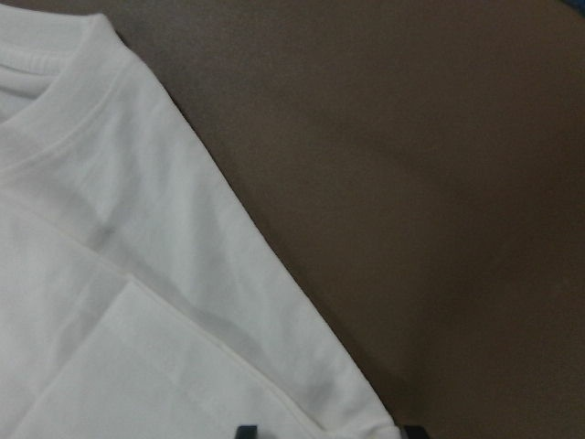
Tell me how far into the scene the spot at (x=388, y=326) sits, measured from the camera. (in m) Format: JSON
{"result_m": 0.160}
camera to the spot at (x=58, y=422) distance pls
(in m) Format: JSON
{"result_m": 0.172}
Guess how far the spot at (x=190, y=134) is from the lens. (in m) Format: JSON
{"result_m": 0.173}
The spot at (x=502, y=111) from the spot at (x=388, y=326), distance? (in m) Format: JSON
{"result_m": 0.093}
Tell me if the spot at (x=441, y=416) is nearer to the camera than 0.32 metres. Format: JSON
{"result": true}
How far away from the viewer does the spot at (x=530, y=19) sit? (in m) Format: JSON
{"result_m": 0.162}
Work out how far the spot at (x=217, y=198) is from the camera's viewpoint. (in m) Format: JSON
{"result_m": 0.170}
